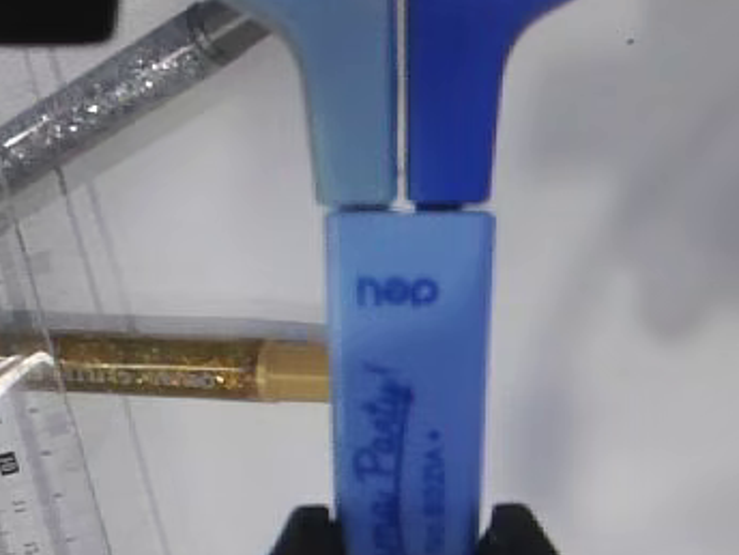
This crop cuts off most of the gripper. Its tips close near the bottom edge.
1. From the wrist cam's point of view, where is the blue scissors relative to the gripper's aim, horizontally and vertically? Measure in inches.
right 0.0 inches; up 1.4 inches
2. What's the camera depth reading for the blue scissors? Measure in inches.
4.0 inches
